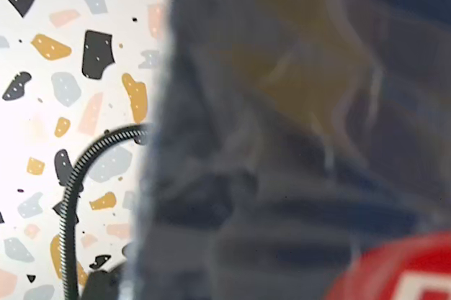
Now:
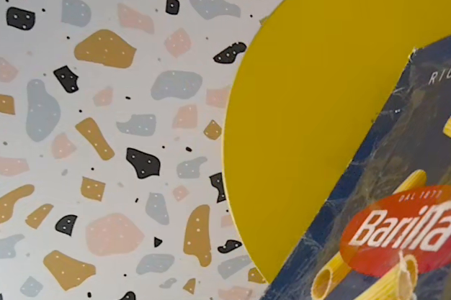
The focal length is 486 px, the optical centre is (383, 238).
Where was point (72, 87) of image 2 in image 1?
out of view
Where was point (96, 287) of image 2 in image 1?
out of view
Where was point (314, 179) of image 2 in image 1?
out of view
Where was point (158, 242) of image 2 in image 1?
out of view
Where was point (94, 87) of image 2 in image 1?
out of view
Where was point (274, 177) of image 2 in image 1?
out of view
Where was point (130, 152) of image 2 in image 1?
out of view
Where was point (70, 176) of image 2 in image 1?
out of view
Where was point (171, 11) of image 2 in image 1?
out of view
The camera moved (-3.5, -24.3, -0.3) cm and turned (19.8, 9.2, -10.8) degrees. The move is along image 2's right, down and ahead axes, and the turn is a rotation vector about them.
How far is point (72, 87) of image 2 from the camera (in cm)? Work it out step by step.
In image 1: out of view, so can't triangulate
Depth ≈ 56.5 cm
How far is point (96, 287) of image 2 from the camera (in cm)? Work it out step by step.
In image 1: out of view, so can't triangulate
Depth ≈ 60.5 cm
